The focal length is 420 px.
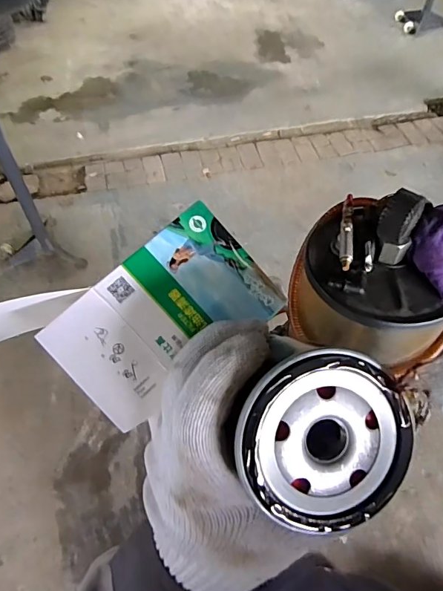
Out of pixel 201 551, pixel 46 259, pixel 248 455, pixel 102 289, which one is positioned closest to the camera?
pixel 248 455

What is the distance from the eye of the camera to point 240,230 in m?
2.249

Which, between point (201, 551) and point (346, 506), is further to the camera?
point (201, 551)

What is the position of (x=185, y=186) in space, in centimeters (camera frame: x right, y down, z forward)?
(-22.1, -63.3, 251.0)

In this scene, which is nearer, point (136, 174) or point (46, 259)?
point (46, 259)

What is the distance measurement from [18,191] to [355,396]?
200.7 cm

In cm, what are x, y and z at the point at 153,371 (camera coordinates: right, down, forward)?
(-3.8, 4.1, 22.1)

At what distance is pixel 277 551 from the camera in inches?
7.79

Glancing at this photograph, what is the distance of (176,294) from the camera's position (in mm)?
232

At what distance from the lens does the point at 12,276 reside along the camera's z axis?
210.8cm

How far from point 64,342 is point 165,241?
0.078 meters

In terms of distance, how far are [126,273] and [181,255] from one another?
32 mm

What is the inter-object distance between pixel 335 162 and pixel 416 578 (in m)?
2.210

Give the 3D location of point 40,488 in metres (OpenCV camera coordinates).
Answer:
(-0.677, 0.719, 1.479)

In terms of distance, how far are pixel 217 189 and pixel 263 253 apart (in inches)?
23.92

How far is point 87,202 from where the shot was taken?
2427 millimetres

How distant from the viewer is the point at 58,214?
2331 millimetres

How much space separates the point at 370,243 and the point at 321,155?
2.284m

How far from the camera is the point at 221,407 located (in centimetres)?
17.3

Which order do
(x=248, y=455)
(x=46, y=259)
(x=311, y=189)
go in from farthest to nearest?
1. (x=311, y=189)
2. (x=46, y=259)
3. (x=248, y=455)

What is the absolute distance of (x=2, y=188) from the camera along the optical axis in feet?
8.059

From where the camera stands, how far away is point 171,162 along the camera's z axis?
2.660 meters

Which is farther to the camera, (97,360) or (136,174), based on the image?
(136,174)
